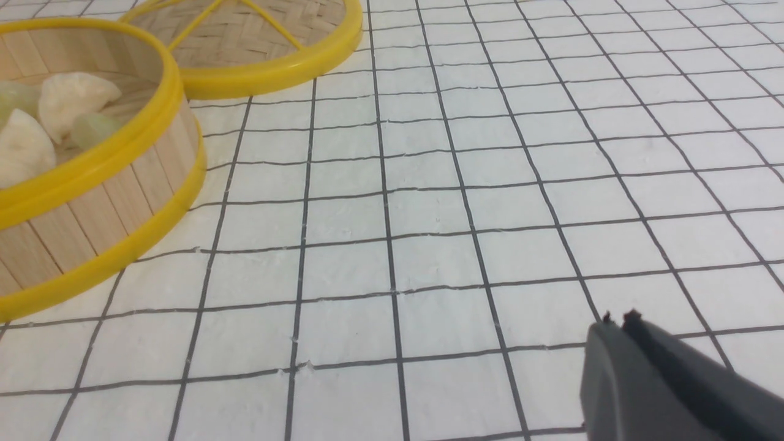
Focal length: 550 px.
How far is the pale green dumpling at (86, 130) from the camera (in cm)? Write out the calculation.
Physical size ≈ 2.6 cm
Endpoints: (72, 140), (108, 116)
Size in pixels = √((108 - 72)² + (140 - 116)²) = 43 px
Distance from the camera = focal length · physical size / size in pixels = 550 · 2.6 / 43 = 33.3 cm
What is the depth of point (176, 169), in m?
0.320
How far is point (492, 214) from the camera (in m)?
0.322
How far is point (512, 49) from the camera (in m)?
0.473
